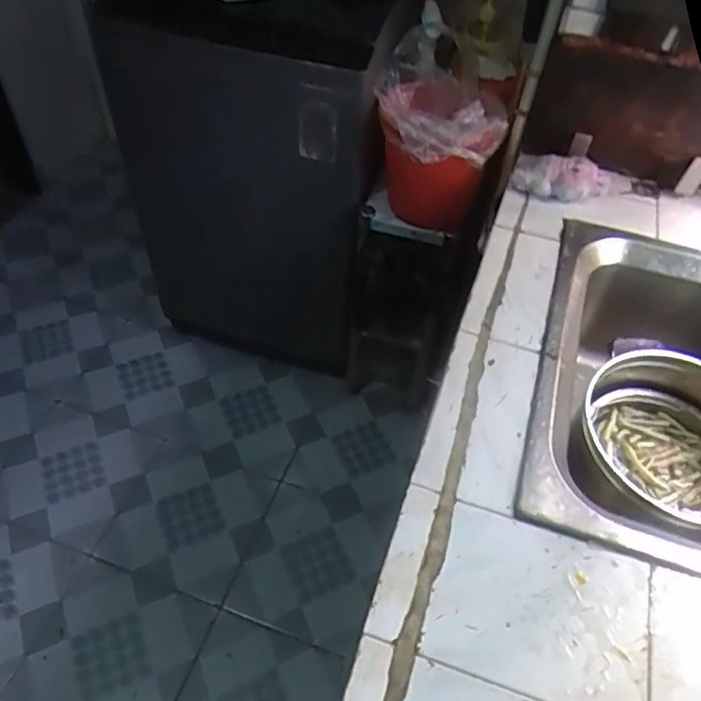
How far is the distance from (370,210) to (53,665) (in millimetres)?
989

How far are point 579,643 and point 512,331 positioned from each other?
35.9 centimetres

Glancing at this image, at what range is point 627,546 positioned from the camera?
56.6 cm

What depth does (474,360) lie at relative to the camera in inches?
27.57

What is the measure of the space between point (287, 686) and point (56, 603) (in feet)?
1.503

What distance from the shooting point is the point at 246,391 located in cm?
147.1

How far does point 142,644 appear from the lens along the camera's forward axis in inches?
43.87

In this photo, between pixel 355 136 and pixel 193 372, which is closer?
pixel 355 136

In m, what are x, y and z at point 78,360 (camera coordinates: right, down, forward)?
(-0.664, 0.025, 1.482)

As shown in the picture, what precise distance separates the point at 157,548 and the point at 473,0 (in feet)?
4.094

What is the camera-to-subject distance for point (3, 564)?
3.874 ft

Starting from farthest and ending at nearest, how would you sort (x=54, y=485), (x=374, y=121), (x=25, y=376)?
(x=25, y=376) → (x=54, y=485) → (x=374, y=121)

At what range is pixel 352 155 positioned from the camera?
120.2cm

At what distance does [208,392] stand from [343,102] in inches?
29.70

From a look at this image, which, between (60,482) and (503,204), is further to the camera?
(60,482)

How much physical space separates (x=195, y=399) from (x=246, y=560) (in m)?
0.407

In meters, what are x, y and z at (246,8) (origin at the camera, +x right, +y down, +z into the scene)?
(-0.179, -0.591, 1.039)

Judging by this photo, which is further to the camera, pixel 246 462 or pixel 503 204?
pixel 246 462

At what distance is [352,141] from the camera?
115.4 cm

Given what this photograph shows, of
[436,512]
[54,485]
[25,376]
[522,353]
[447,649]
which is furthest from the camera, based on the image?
[25,376]

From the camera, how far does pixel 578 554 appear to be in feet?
1.836

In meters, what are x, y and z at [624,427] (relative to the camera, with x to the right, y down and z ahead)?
(0.379, 0.106, 0.839)

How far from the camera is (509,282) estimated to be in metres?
0.785
